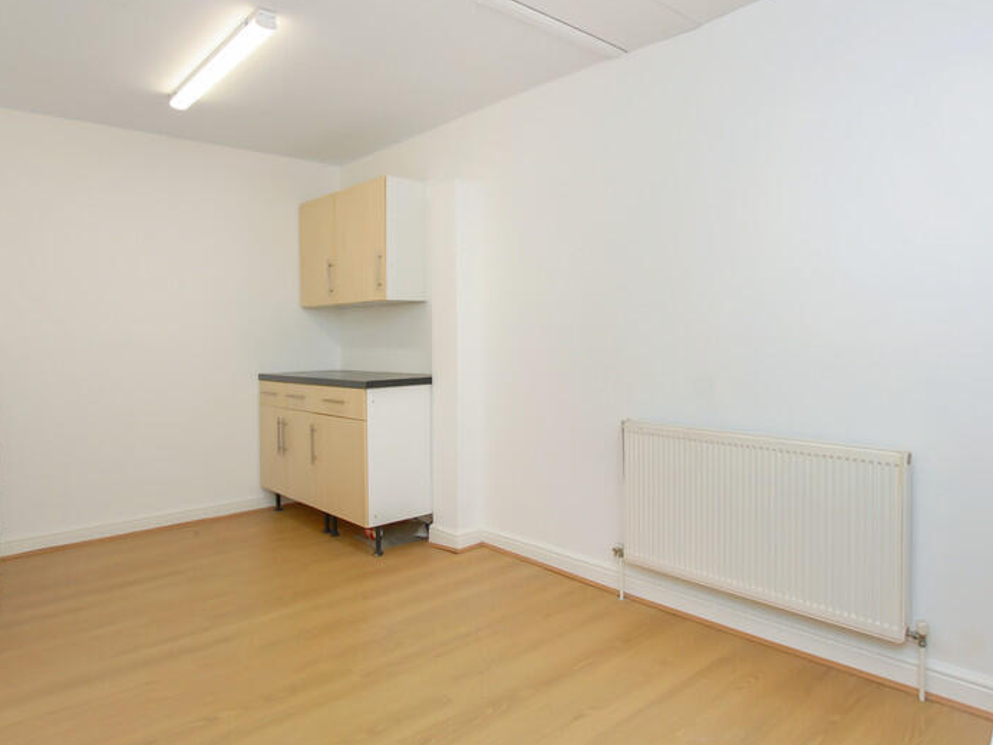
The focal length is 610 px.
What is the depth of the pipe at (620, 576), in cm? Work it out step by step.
Edge pixels: (617, 545), (620, 600)
Physical size: about 24.5 cm
Apparent size = sqrt((620 - 617)^2 + (600 - 545)^2) = 55 px
Depth = focal length * physical size / apparent size = 610 * 24.5 / 55 = 271.7 cm
